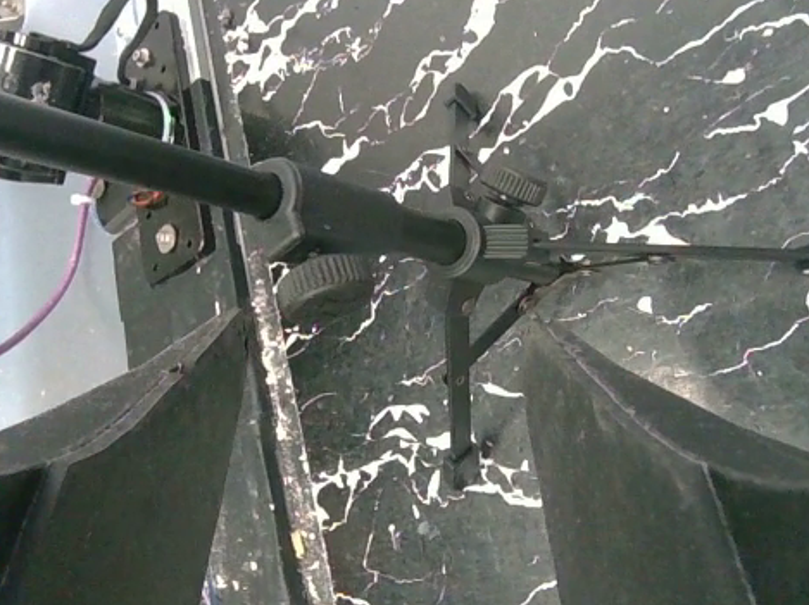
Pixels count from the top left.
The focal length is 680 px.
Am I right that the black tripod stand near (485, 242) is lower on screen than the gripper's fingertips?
no
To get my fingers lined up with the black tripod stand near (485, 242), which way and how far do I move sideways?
right by 2.9 cm
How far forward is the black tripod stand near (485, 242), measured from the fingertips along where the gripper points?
4.4 cm
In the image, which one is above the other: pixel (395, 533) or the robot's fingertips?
the robot's fingertips
